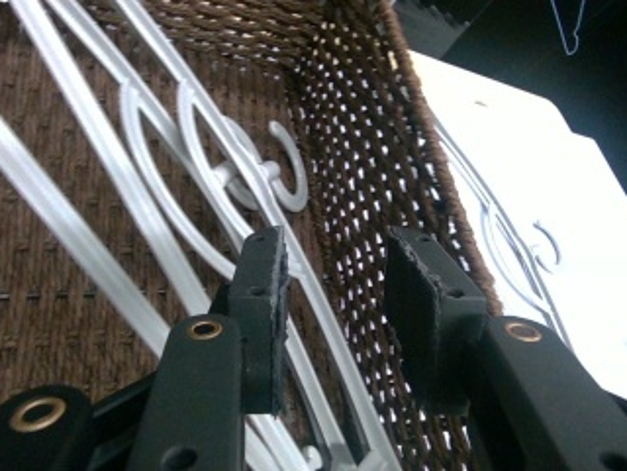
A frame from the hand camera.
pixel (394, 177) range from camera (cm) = 24.2
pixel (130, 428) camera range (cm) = 6.3
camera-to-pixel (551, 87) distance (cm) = 149.3
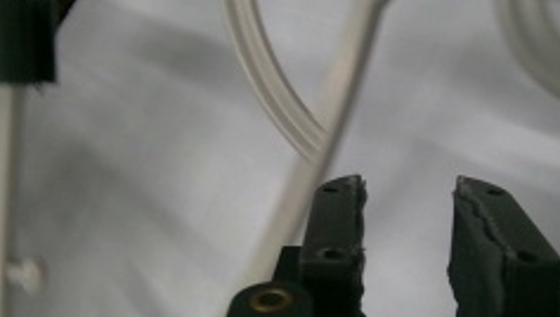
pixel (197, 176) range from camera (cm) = 21.2
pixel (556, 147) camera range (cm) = 12.5
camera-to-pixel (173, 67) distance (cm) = 24.8
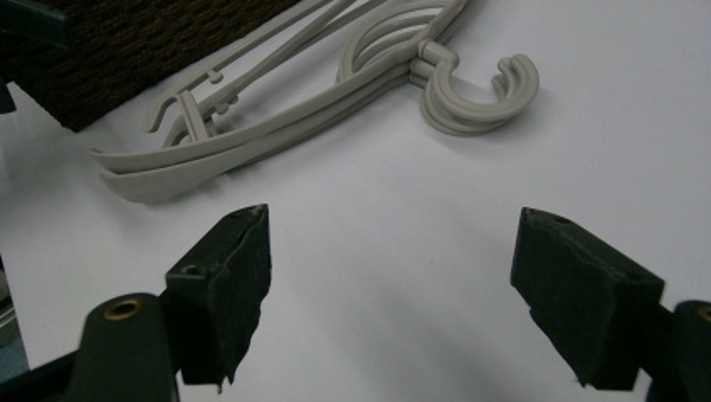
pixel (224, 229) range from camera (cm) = 8.5
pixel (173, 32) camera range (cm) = 35.2
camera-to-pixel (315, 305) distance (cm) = 19.3
